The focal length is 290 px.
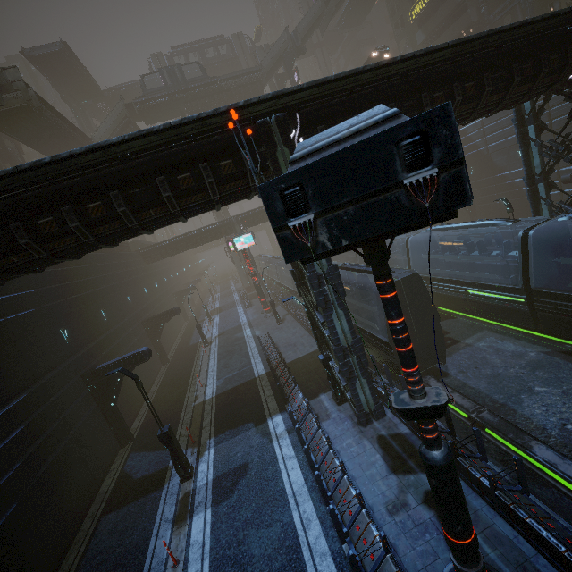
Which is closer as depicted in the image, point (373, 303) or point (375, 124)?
point (375, 124)

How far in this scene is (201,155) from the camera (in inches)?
338

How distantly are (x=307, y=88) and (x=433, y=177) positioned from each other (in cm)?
661

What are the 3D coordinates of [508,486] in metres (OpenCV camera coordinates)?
(5.70, 5.12, 7.30)

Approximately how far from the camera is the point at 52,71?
42.0 meters

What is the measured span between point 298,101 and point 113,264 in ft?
78.9

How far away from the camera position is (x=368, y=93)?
933 cm

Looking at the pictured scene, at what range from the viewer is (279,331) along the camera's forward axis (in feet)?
85.5

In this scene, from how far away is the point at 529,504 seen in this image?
689 centimetres

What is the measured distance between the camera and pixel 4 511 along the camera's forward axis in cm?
941

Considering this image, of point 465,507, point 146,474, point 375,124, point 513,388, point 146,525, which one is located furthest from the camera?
point 146,474

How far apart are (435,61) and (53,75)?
56772 mm

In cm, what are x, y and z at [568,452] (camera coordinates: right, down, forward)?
(899, 530, 909)

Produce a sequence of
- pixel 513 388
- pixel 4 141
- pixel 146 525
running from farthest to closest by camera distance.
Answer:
pixel 4 141 > pixel 513 388 > pixel 146 525

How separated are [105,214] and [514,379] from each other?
56.4ft

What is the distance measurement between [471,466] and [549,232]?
10.8m

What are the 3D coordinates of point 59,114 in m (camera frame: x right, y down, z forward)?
(-23.17, -17.50, 29.25)

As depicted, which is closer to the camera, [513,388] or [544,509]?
[544,509]

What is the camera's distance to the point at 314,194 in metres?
4.02

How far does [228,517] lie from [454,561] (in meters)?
7.26

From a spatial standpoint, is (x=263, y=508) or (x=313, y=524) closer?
(x=313, y=524)

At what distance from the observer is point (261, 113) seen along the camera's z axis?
29.5ft

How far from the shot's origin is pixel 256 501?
10.1 m
